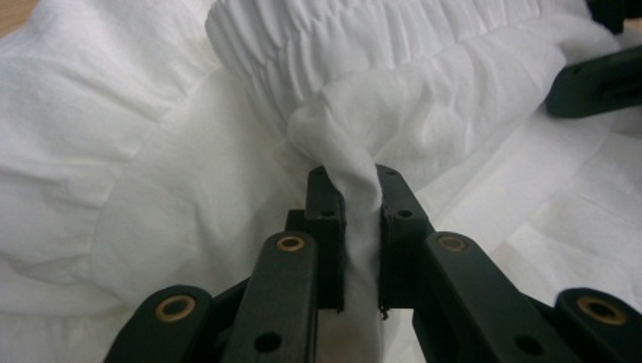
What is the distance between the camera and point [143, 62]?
~16.3 cm

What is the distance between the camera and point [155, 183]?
~13.5 cm

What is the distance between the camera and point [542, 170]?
~18.4 cm

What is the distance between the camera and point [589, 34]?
~15.6 cm

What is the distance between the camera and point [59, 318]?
~11.2 cm

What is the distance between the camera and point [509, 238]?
~17.5 cm

